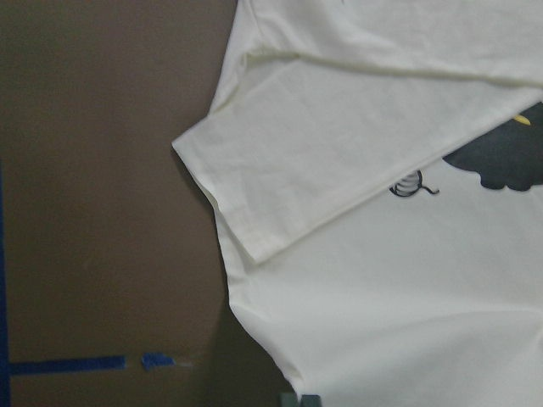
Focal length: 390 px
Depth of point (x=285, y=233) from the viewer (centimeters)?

29.2 cm

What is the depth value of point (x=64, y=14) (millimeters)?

303 mm

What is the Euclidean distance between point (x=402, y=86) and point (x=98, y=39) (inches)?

9.7 in

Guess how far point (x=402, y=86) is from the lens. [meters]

0.329 m

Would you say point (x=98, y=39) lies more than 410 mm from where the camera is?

No

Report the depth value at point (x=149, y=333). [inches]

12.1 in

